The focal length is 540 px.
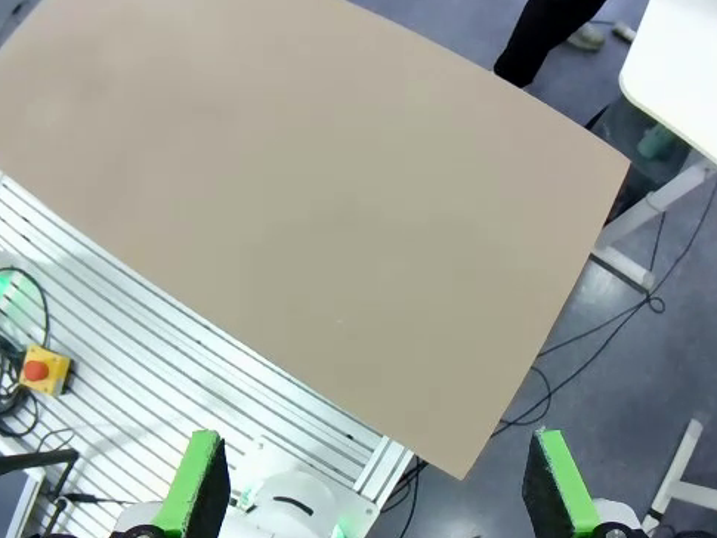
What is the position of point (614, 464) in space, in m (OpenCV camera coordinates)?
(0.847, 0.635, 1.550)

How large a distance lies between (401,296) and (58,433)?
0.679 m

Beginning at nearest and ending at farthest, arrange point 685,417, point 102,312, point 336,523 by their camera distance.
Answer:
point 336,523 < point 102,312 < point 685,417

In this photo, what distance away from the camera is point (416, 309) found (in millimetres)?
771

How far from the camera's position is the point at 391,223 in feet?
2.626

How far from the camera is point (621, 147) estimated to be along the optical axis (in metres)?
1.346

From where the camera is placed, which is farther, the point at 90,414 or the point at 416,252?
the point at 90,414

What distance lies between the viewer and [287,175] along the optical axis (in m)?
0.818

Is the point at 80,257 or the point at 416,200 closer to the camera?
the point at 416,200

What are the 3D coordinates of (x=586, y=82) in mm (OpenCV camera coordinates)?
(877, -737, 1874)

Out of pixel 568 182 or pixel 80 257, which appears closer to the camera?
pixel 568 182

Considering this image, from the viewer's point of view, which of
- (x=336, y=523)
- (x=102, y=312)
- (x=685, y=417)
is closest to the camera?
(x=336, y=523)

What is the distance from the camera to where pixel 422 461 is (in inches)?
62.06

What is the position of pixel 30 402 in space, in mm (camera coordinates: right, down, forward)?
(-626, 245, 866)

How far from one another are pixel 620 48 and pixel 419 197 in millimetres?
1696

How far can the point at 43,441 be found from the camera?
0.852 meters

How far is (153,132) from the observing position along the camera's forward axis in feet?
2.749

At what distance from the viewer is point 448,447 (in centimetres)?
72.5

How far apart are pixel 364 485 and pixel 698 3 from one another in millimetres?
1239

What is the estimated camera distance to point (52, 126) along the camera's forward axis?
33.32 inches

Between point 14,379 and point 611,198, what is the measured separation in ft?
3.698

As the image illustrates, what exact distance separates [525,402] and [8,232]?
1.503 m

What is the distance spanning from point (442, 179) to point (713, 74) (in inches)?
26.31
